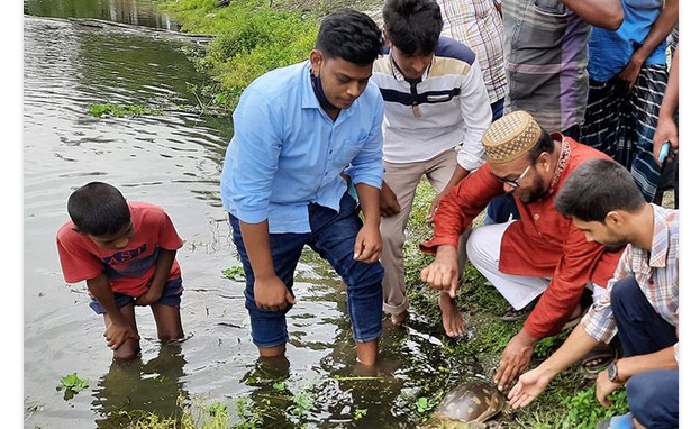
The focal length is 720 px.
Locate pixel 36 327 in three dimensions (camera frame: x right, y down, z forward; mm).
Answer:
(-2156, 777, 4953)

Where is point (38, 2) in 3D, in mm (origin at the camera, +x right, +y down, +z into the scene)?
(-11505, -7829, 26625)

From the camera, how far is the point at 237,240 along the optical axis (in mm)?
3766

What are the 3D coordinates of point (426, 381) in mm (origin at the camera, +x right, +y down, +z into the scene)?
(422, 921, 3975)

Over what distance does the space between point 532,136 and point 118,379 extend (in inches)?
108

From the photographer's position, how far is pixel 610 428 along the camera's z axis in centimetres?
288

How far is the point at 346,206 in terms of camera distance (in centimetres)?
385

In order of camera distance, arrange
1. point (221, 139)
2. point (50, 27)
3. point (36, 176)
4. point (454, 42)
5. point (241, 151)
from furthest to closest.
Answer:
point (50, 27) → point (221, 139) → point (36, 176) → point (454, 42) → point (241, 151)

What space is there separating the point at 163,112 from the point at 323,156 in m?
8.18

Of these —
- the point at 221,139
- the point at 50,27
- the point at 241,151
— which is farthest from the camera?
the point at 50,27

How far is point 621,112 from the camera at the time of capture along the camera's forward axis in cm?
428

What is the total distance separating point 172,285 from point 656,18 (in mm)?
3237

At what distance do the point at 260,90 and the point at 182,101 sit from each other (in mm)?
9034

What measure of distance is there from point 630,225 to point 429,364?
1739mm

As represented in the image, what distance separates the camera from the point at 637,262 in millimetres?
2807

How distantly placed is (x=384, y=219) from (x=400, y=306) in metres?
0.61

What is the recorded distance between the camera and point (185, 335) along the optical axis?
15.8 feet

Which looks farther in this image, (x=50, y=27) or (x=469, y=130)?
(x=50, y=27)

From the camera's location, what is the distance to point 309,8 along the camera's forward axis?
1745 cm

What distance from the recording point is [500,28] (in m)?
4.61

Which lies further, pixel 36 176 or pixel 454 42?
pixel 36 176

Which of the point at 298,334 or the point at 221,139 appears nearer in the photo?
the point at 298,334

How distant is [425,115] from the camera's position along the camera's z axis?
416cm
